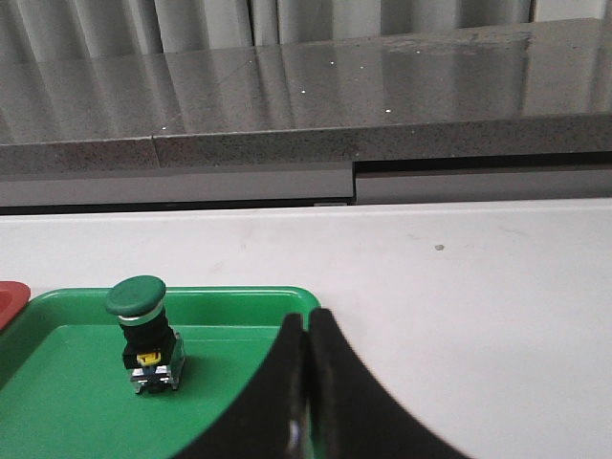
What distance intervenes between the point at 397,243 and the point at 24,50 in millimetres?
1047

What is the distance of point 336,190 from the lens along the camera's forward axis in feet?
1.825

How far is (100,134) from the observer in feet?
1.841

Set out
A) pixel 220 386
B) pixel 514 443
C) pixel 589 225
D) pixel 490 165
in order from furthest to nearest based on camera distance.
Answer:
pixel 490 165
pixel 589 225
pixel 220 386
pixel 514 443

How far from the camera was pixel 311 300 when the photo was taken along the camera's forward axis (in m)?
0.367

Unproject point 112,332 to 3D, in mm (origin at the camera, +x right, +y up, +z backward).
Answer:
(-158, -95, -394)

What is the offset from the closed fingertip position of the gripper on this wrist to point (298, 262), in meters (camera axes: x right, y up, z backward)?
(-0.007, -0.011, -0.344)

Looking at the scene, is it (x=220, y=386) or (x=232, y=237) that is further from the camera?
(x=232, y=237)

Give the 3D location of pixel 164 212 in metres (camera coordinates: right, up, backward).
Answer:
(-0.171, 0.007, -0.584)

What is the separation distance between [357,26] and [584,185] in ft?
1.901

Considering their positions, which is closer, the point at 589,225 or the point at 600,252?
the point at 600,252

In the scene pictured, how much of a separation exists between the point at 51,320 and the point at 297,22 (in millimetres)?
766

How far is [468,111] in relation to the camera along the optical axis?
1.646 ft

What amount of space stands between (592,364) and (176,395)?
283 millimetres

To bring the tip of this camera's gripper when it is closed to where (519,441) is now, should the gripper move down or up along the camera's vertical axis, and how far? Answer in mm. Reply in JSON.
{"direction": "down", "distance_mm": 97}

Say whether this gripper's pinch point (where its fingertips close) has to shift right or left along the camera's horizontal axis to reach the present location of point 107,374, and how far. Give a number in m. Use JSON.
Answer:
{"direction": "left", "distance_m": 0.148}

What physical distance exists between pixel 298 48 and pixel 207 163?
0.504 metres

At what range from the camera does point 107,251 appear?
0.516 metres

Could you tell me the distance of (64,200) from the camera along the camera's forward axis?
59.8 cm

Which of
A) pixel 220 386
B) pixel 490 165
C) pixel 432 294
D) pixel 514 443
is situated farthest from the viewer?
pixel 490 165

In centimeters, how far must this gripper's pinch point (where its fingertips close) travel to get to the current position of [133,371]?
24.5

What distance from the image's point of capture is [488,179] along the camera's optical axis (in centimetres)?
52.3

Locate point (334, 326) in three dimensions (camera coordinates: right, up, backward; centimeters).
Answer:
(0.7, -2.3, -10.1)

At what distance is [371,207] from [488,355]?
24.1 cm

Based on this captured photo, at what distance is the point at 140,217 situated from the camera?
579mm

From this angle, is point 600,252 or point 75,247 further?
point 75,247

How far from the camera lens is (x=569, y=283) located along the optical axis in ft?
1.292
